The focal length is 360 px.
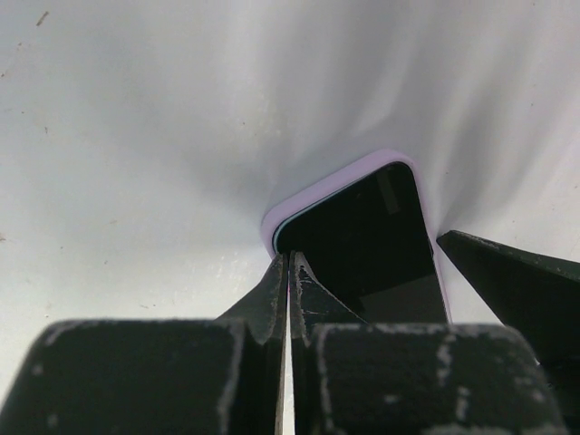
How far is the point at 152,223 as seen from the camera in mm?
136

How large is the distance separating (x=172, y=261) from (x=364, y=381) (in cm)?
12.8

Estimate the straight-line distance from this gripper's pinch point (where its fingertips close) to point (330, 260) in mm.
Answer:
24

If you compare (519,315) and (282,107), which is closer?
(282,107)

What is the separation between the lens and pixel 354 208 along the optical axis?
0.157m

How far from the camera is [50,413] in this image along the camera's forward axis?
0.030 metres

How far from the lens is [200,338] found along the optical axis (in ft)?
0.112

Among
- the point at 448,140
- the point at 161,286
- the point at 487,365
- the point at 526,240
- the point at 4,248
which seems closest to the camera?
the point at 487,365

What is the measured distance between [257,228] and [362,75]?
0.076 m

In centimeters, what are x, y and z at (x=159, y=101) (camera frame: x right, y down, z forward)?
(-4.5, -3.9, 11.9)

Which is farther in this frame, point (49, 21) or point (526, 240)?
point (526, 240)

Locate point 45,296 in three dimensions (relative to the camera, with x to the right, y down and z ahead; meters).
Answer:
(-0.095, 0.031, 0.134)

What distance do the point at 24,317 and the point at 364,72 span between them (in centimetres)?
16.3

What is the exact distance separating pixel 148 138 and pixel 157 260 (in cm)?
5.0

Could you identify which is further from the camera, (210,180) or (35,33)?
(210,180)

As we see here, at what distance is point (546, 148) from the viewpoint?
0.194 metres

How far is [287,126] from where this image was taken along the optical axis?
0.139 meters

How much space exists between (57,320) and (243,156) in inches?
3.89

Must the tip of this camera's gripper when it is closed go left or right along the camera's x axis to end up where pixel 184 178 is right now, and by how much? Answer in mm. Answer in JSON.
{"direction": "left", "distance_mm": 39}

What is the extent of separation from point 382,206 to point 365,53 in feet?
0.213

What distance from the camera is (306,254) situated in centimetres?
15.7

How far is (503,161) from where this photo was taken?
0.617 feet

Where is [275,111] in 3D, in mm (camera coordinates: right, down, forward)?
(-7, -40, 135)

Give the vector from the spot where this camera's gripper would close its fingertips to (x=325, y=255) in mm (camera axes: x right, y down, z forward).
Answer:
(17, 0, 12)

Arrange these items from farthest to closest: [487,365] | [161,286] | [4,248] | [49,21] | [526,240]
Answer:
[526,240], [161,286], [4,248], [49,21], [487,365]

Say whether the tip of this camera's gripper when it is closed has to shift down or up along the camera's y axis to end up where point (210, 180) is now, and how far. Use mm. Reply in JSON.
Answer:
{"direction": "up", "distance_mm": 31}

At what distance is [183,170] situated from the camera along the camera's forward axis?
0.132 metres
